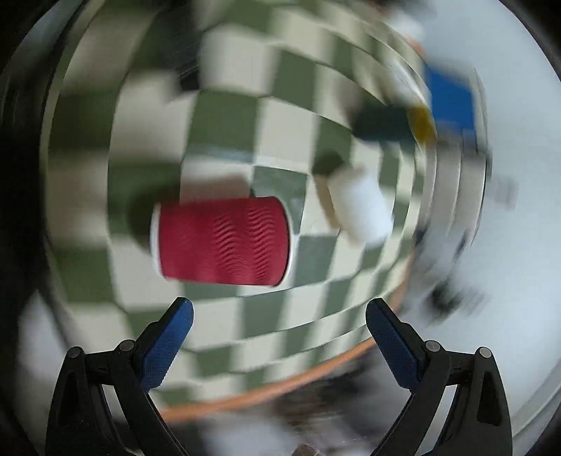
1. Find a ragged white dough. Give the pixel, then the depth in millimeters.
This image doesn't seem to have a ragged white dough in it.
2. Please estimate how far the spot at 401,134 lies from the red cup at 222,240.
217 mm
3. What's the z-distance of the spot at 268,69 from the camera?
178 mm
